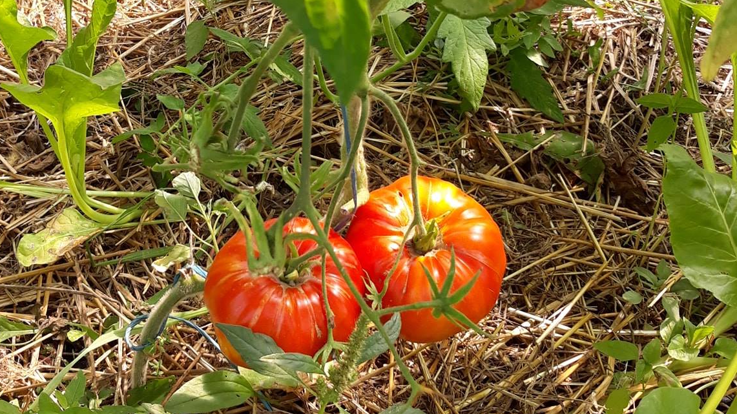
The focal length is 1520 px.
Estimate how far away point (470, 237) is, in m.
0.829
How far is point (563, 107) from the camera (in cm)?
100.7
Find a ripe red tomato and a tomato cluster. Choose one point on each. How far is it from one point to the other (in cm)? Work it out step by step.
Ripe red tomato: pixel (283, 297), depth ~ 78.2 cm
Tomato cluster: pixel (368, 272), depth ~ 83.2 cm
Gap in the image plane ~ 4.6 cm
Depth gap = 83.2 - 78.2 = 5.0 cm
Distance = sqrt(gap in the image plane**2 + depth gap**2) = sqrt(4.6**2 + 5.0**2) = 6.8 cm
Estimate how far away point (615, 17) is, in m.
1.062
